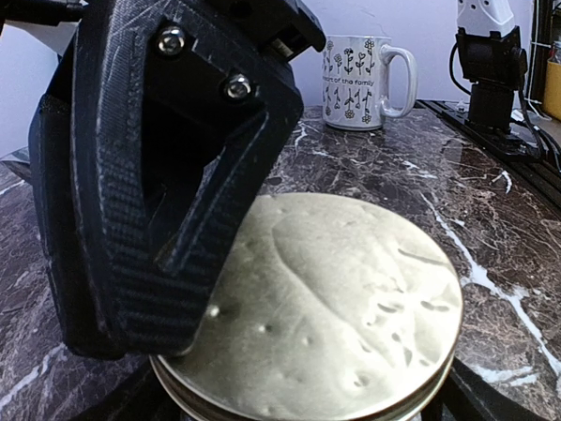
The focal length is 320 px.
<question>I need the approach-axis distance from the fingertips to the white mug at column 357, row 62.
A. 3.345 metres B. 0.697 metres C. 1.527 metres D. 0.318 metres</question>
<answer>D</answer>
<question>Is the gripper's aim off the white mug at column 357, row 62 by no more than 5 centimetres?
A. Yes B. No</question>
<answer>B</answer>
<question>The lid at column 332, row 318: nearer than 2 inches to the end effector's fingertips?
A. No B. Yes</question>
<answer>B</answer>
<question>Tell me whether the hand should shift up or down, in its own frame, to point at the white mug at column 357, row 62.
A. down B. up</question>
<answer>B</answer>
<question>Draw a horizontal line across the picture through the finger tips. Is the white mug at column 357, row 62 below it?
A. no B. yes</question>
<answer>A</answer>
